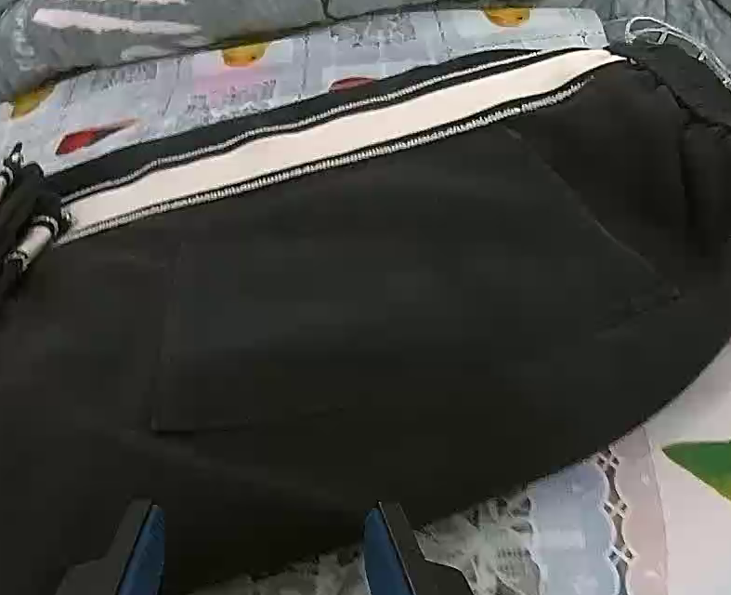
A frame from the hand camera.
For this image, is pixel 151,430 less than 80 mm away from the camera? (yes/no)
=> No.
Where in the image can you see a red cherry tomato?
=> This image doesn't seem to have a red cherry tomato in it.
What depth would a depth sensor at the camera report for pixel 557,385? (in millimeters) Tell me briefly.
=> Depth: 161 mm.
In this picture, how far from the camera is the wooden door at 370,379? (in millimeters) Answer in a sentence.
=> I can't spot any wooden door.
